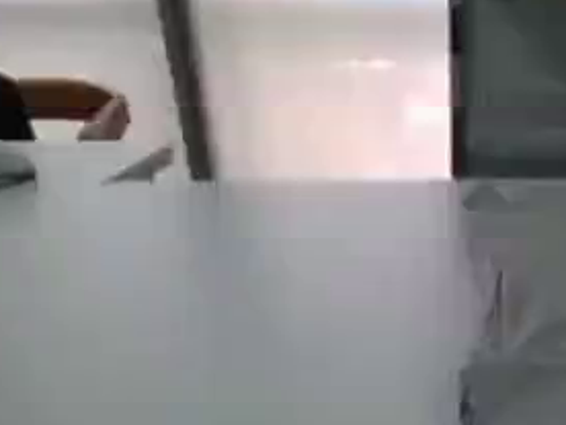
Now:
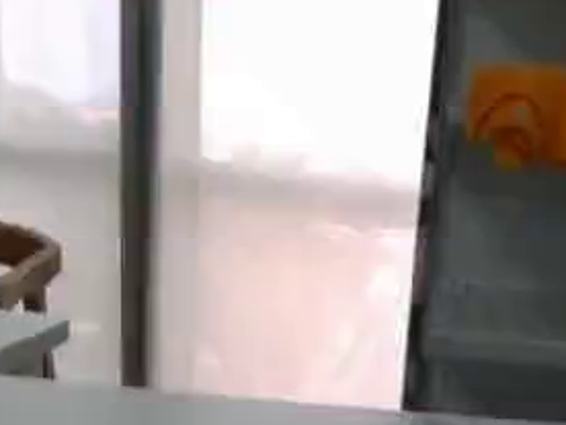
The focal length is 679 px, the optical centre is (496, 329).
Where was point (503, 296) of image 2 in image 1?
[536, 99]
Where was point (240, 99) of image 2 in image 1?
out of view
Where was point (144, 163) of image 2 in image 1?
[180, 4]
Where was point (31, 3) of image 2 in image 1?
out of view
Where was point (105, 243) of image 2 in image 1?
[159, 90]
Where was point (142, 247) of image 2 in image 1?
[194, 90]
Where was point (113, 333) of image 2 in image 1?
[183, 176]
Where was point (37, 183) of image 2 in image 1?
[86, 38]
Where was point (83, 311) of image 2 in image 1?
hidden
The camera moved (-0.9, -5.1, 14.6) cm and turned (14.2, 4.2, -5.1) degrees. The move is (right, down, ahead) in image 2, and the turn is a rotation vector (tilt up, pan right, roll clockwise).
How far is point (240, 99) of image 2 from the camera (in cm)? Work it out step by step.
Match in image 1: out of view, so can't triangulate
Depth by eye: about 157.6 cm
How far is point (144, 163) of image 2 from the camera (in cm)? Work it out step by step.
Match in image 1: (180, 4)
Lens distortion: small
Corrected for the turn = (180, 4) rotated by (-14.2, -4.2, 5.1) degrees = (170, 158)
Parallax in x = 170 - 144 = 26 px
Pixels from centre = 170 - 496 = -326 px
Depth = (focal length * move right - pixels from centre * move ahead) / parallax = (679 * (-0.9) - (-326) * 14.6) / 26 = (-611.1 - (-4759.6)) / 26 = 4148.5 / 26 = 159.6 cm
